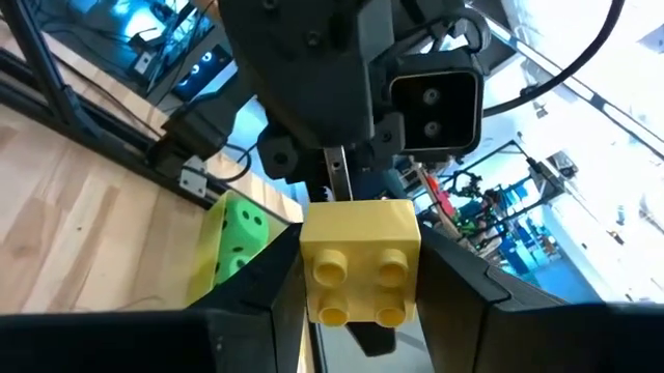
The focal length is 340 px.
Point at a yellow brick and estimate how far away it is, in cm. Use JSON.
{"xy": [360, 233], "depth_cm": 8.7}
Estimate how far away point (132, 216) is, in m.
0.483
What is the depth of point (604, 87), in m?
3.064
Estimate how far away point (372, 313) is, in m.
0.097
